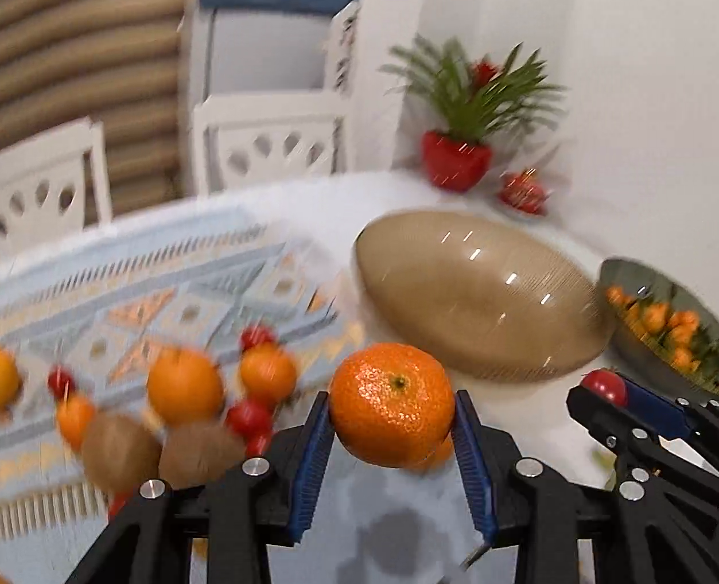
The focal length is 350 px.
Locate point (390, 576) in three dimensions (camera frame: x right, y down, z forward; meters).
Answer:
(0.014, 0.161, 0.153)

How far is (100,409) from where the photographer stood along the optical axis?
0.212 meters

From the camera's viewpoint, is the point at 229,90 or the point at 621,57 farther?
the point at 229,90

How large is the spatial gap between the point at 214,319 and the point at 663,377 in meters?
0.447

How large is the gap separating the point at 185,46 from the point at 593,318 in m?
1.391

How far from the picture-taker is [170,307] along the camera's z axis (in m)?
0.311

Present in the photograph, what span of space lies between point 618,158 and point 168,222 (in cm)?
78.0

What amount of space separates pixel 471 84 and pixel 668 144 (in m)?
0.397

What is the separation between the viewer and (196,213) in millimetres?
506

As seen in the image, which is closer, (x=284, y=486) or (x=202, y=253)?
(x=284, y=486)

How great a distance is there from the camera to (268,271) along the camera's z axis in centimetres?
37.3

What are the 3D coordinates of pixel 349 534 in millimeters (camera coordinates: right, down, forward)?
(-9, 143, 174)

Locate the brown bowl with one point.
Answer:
(476, 314)

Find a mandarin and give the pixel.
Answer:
(390, 403)

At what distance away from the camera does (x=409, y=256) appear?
40.2 cm

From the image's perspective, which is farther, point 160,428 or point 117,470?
point 160,428

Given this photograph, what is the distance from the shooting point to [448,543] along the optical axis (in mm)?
170

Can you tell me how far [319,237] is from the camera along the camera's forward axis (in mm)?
478

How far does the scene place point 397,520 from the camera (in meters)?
0.184
